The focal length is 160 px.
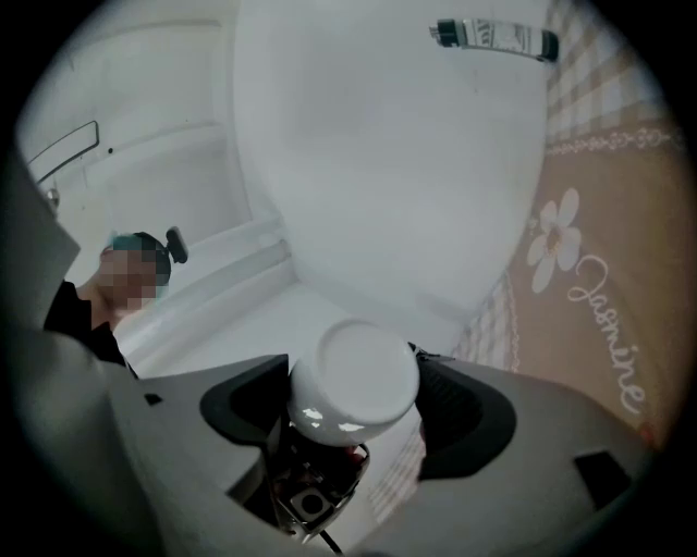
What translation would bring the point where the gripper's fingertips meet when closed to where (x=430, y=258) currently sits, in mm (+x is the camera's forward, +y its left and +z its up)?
(402, -276, 107)

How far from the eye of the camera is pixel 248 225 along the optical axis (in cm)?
84.0

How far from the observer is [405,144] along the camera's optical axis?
0.38 m

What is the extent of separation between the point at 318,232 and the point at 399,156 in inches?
20.35

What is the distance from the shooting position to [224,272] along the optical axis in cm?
84.1

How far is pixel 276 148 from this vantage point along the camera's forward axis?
0.69 meters

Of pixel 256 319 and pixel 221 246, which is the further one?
pixel 256 319

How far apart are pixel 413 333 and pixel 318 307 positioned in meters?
0.59

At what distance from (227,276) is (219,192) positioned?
1.43 metres

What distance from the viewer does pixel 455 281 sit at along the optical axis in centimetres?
48.6

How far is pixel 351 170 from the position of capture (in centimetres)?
52.5

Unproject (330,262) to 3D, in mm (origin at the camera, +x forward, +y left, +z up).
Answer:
(863, 101, 63)

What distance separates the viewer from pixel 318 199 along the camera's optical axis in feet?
2.28

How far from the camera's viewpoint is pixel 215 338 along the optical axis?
2.774 ft

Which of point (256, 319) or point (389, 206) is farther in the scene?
point (256, 319)

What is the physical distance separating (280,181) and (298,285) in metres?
0.73

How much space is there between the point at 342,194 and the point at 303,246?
0.46m

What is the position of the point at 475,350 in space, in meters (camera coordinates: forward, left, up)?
(0.353, -0.339, -0.206)

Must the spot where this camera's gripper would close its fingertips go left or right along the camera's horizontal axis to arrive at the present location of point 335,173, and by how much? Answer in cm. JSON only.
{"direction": "left", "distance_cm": 4.5}

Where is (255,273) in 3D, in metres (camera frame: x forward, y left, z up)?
(1.001, 0.625, 0.006)

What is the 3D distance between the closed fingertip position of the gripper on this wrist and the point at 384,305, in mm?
680

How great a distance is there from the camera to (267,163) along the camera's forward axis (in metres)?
0.80

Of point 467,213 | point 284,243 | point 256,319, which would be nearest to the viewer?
point 467,213

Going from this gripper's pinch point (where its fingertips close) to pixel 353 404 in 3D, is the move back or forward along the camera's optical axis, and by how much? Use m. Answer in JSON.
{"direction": "back", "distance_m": 0.051}

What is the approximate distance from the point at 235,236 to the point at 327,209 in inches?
22.06

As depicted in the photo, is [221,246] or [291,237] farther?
[291,237]

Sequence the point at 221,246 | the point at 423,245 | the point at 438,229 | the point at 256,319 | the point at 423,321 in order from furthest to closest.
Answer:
the point at 256,319 > the point at 221,246 > the point at 423,321 > the point at 423,245 > the point at 438,229
